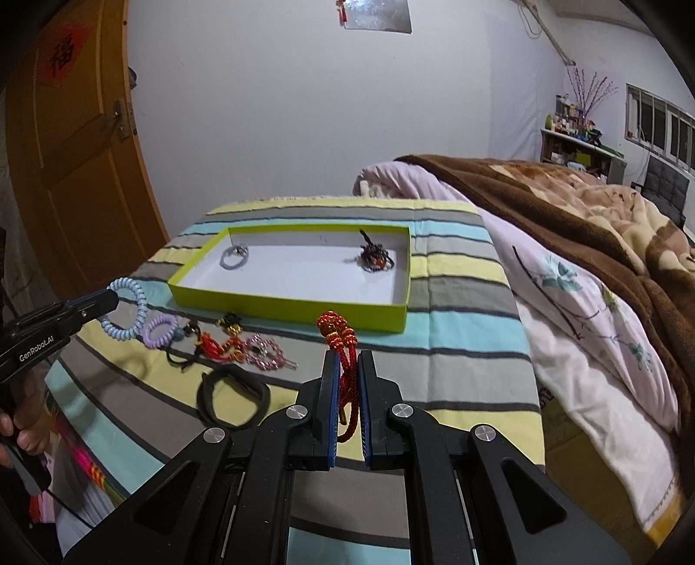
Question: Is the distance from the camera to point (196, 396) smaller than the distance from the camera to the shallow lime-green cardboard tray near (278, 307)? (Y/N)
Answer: Y

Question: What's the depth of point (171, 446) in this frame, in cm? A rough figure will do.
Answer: Point (171, 446) is at a depth of 16 centimeters.

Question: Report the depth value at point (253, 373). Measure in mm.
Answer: Relative to the camera, point (253, 373) sits at a depth of 216 millimeters.

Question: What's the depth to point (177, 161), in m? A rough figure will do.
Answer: The depth of point (177, 161) is 1.07 meters.

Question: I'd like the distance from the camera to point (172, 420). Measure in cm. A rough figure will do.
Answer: Looking through the camera, point (172, 420) is about 18 centimeters away.

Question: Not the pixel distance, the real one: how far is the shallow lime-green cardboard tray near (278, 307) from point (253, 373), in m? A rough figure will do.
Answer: A straight line from the shallow lime-green cardboard tray near (278, 307) to point (253, 373) would be 0.07 meters long.

